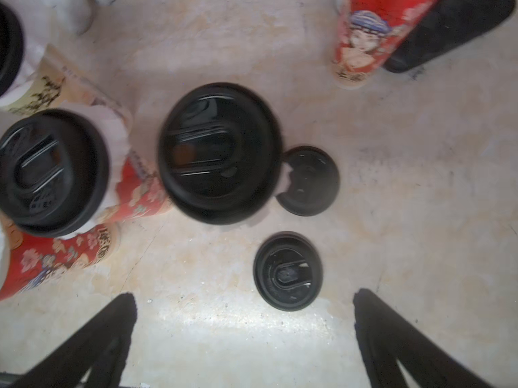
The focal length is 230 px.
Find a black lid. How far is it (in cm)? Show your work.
Pixel: (50, 166)
Edges: (8, 129), (93, 214)
Size in pixels = √((93 - 8)² + (214 - 129)²) = 120 px
Real size ≈ 8.4 cm
Depth = focal length · real size / size in pixels = 230 · 8.4 / 120 = 16.1 cm
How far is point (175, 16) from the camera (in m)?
0.38
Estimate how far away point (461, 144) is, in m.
0.29
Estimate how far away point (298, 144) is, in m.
0.32
